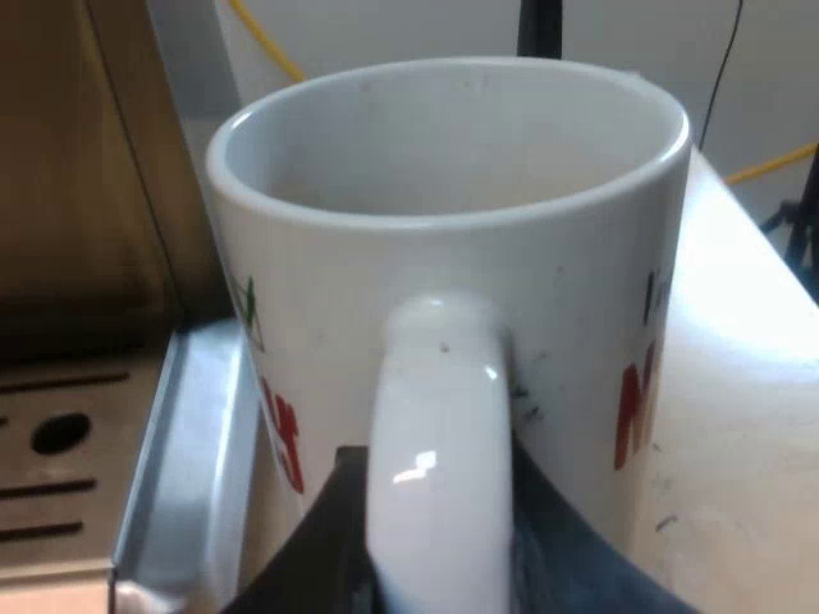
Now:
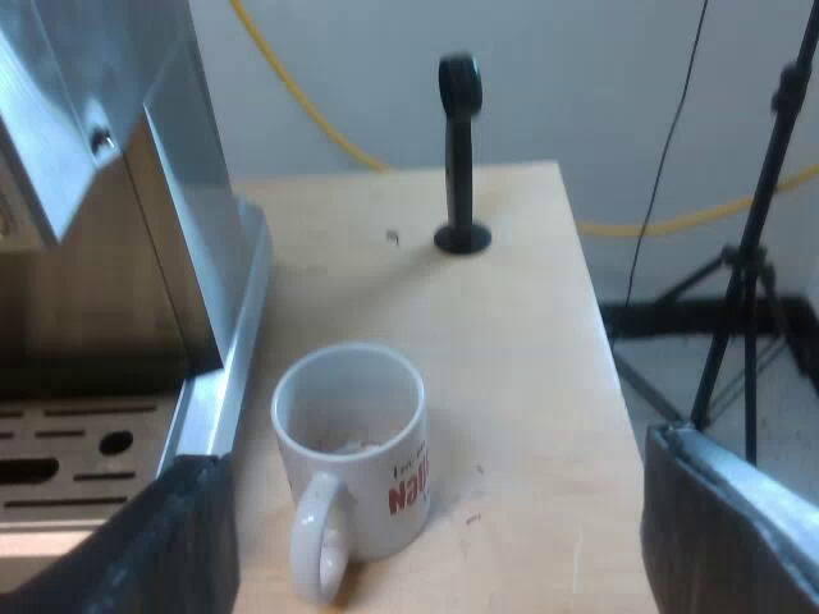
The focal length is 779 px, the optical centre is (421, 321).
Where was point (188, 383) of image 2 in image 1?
[181, 338]
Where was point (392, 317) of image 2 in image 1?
hidden
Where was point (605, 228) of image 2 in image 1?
hidden
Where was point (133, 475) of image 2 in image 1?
[92, 484]
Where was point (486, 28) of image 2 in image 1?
out of view
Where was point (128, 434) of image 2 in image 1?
[82, 418]
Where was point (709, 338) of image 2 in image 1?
hidden
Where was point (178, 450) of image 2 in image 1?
[170, 441]
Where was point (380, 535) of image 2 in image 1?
hidden
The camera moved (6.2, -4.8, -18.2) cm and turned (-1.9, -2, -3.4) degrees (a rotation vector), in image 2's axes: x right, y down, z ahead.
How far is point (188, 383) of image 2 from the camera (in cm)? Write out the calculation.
In image 1: (181, 338)
Lens distortion: small
Without the rotation = (181, 338) rotated by (1.9, 2, 3.4) degrees = (211, 299)
Parallax in y = 299 − 383 = -84 px
Pixels from centre = 299 − 321 = -22 px
Depth = (focal length × move down − pixels from centre × move ahead) ÷ parallax = (779 × (-4.8) − (-22) × (-18.2)) ÷ (-84) = (-3739.2 − 400.4) ÷ (-84) = -4139.6 ÷ (-84) = 49.3 cm
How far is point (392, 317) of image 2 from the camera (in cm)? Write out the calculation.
In image 1: hidden, so can't triangulate
Depth by eye ≈ 60.4 cm
